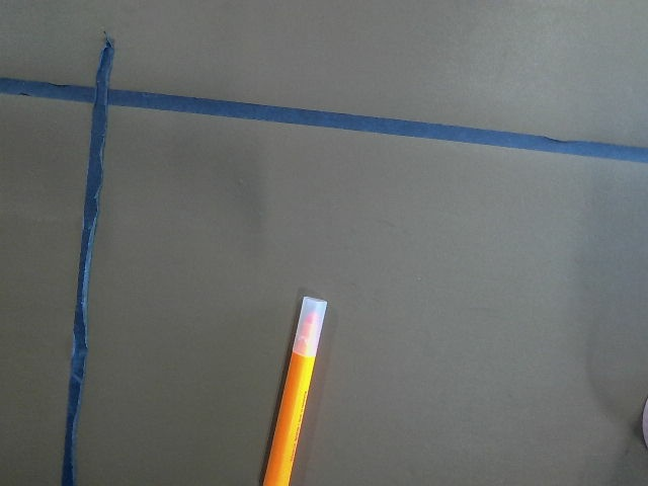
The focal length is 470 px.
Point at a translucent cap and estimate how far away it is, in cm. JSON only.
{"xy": [314, 308], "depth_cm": 30.2}
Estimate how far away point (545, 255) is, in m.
0.317
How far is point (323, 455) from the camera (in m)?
0.310
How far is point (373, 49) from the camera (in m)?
0.308
